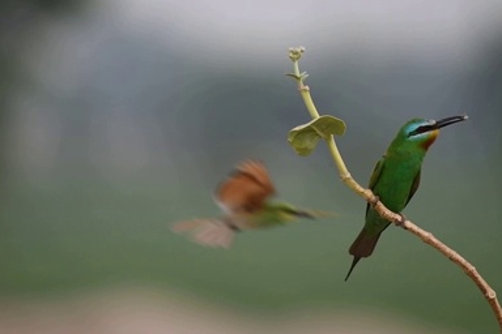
Would a 0.034 m slot accommodate the green bee-eater @ (396, 179) widthwise?
Answer:
No.
How far does the green leaf @ (314, 133) lie from the point of view of this shot (m)? Leave out the unit.
Answer:
1.52
Find the distance between the green bee-eater @ (396, 179) and the green leaf @ (314, 133). In m, please. Leave out the unit.
Answer:
0.16
For this image, determine the depth of the green bee-eater @ (396, 179). In m, please. Leave out the unit.
Answer:
1.61
